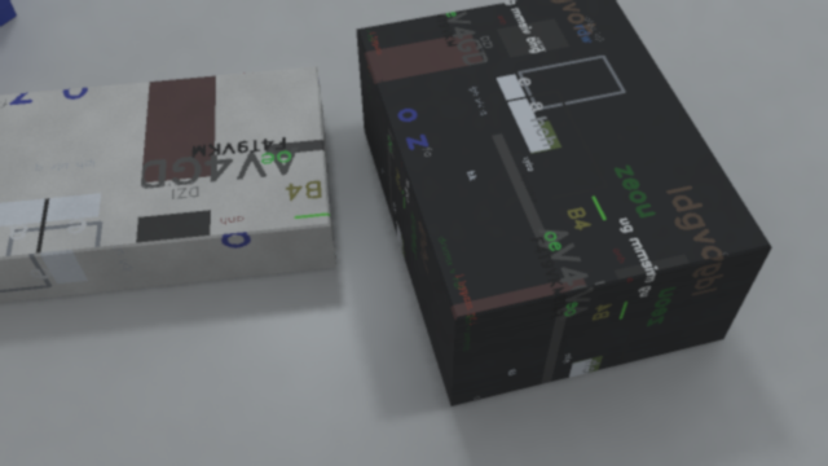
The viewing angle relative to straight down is 37°.
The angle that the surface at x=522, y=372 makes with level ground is 90°.
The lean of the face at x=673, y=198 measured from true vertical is 90°.
